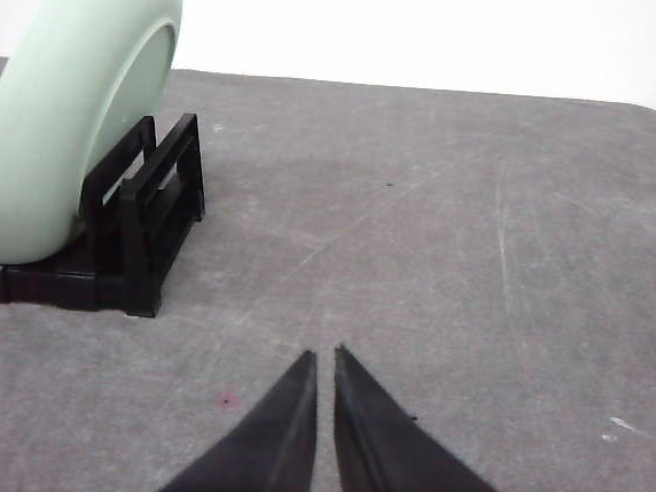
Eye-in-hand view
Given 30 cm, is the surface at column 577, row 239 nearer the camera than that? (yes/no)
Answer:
no
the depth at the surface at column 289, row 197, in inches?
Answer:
approximately 16.4 in
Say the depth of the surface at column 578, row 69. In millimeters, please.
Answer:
approximately 662 mm
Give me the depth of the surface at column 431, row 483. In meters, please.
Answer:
approximately 0.072 m
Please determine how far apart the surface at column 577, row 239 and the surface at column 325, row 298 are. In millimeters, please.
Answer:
approximately 207 mm
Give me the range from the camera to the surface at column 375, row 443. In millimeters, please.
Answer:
approximately 82 mm
